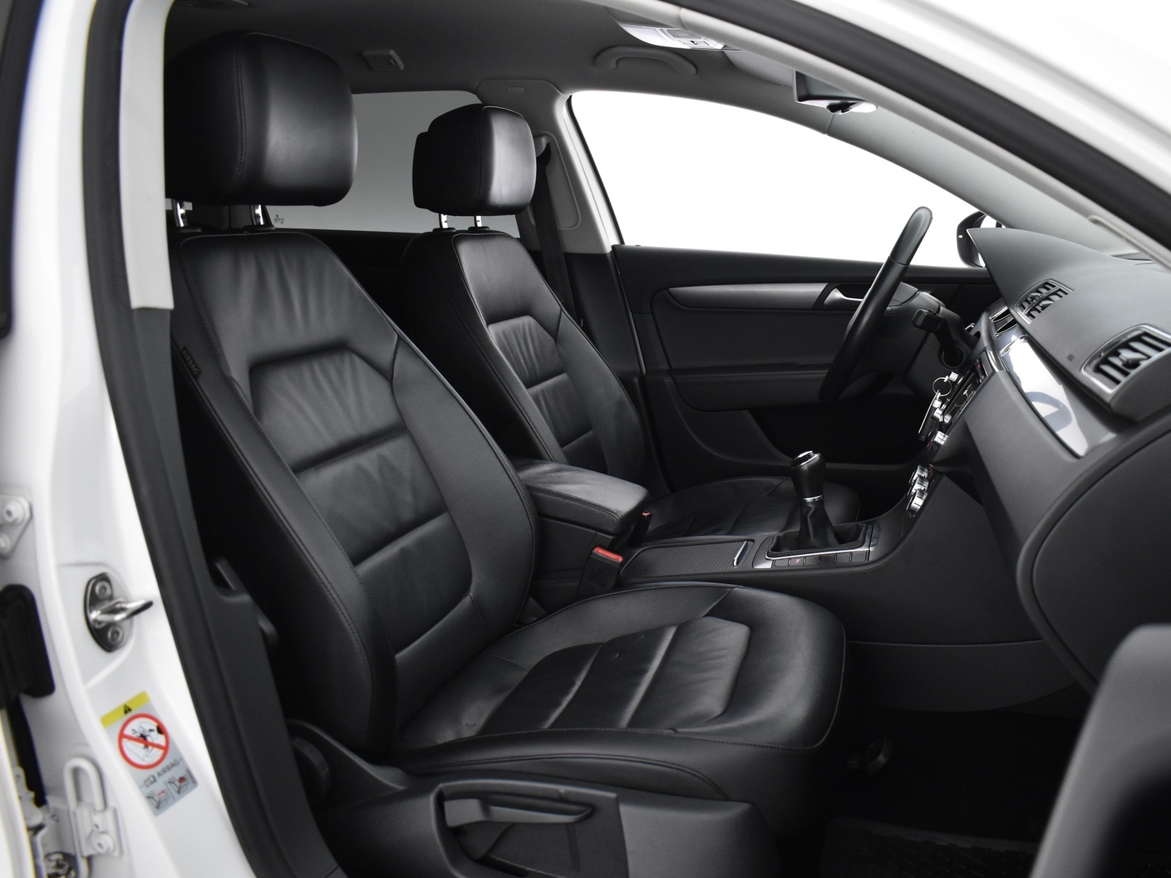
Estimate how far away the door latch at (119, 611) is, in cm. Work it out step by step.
Opposite edges: (148, 599), (108, 652)
Actual size ≈ 6.1 cm
Size in pixels = √((148 − 108)² + (652 − 599)²) = 66 px
Focal length ≈ 1010 px
Distance = focal length × actual size / size in pixels = 1010 × 6.1 / 66 = 93.3 cm
